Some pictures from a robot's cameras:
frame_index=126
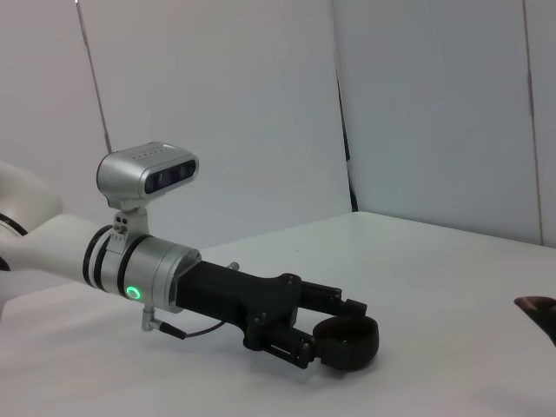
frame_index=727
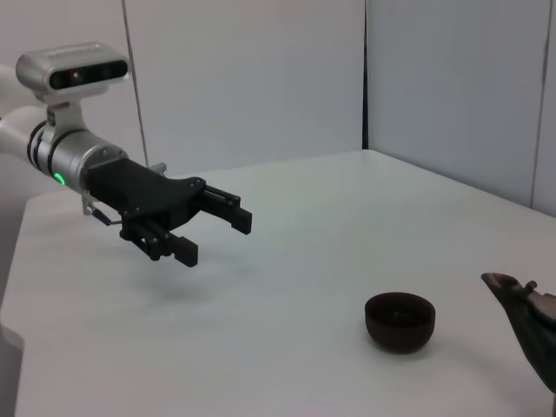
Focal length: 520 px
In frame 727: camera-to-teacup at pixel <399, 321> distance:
40.8 cm.
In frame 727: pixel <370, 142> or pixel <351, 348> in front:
Pixel <351, 348>.
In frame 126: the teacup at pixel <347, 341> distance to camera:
40.4 cm.
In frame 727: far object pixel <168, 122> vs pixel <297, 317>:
Pixel <168, 122>.
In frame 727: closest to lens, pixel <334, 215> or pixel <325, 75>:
Pixel <334, 215>.
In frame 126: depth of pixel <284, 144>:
90.5 cm.
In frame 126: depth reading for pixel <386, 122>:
84.6 cm.
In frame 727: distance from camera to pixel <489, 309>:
44.6 cm.
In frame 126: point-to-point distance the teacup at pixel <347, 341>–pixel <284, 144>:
54.7 cm.
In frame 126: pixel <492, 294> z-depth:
51.4 cm.
